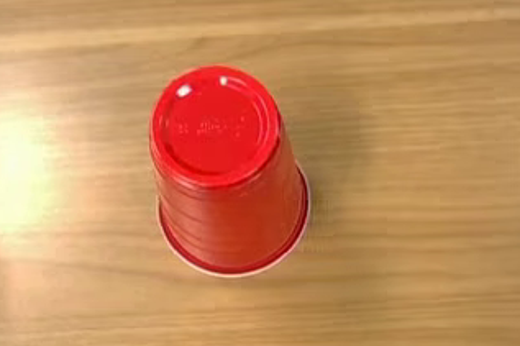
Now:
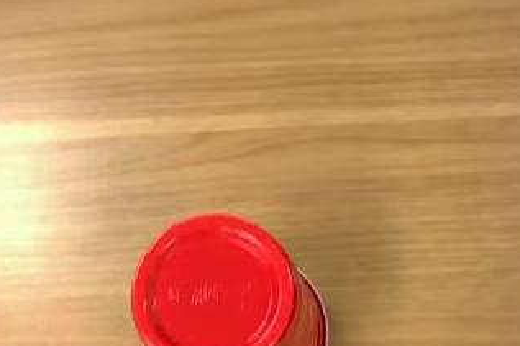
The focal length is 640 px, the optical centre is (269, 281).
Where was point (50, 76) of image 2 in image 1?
out of view
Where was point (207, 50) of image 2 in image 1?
out of view
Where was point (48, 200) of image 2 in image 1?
[68, 97]
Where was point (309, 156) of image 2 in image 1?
[292, 56]
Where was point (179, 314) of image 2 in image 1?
[186, 141]
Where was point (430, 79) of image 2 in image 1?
out of view
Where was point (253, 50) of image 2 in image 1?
out of view
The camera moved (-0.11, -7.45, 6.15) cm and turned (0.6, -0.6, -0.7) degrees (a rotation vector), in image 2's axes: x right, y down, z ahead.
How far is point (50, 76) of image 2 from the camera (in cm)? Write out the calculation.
Match in image 1: out of view, so can't triangulate
Estimated depth ~ 38.8 cm
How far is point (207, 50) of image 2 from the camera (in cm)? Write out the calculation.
Match in image 1: out of view, so can't triangulate
Estimated depth ~ 38.7 cm
